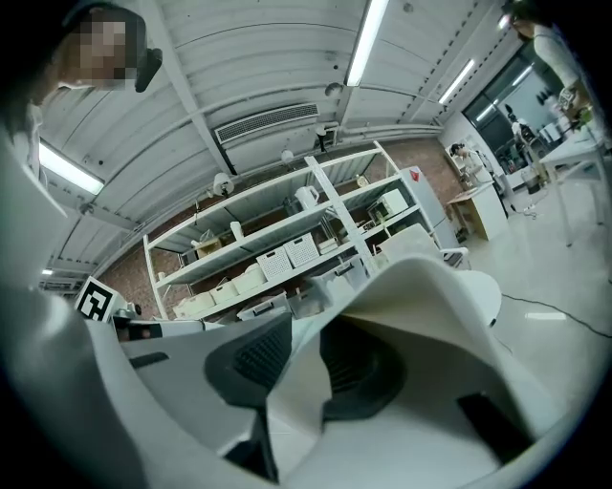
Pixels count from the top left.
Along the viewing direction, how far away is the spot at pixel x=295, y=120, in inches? About 58.4 in.
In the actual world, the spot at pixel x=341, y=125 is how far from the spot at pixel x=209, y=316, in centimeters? About 325.9 cm.
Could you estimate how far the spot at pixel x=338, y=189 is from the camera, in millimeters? About 2064 mm.
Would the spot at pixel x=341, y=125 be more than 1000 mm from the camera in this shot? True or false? True.
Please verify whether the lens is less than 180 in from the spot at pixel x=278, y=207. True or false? True.
